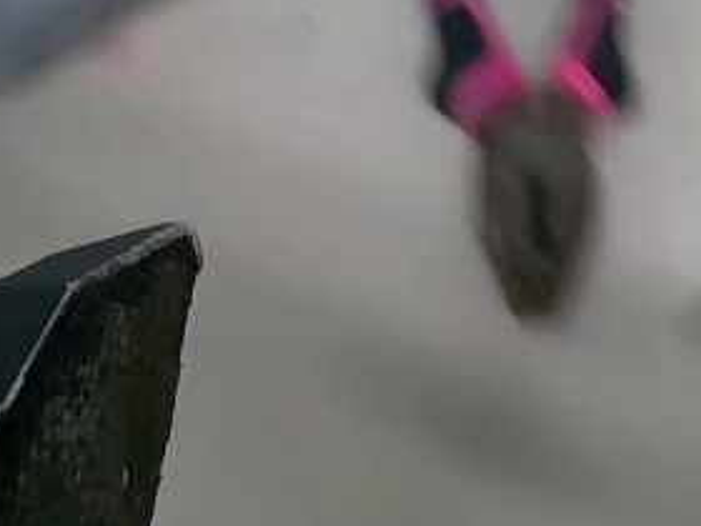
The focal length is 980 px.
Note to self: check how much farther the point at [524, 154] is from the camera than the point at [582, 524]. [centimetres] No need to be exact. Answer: 5
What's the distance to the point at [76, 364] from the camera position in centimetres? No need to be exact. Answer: 7
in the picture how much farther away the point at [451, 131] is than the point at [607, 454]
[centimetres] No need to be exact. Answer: 6
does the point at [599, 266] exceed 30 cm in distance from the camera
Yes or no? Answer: no
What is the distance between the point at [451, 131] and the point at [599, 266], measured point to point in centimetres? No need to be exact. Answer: 5
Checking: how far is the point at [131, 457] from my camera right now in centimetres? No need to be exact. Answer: 8
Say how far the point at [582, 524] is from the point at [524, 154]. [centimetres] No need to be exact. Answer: 9
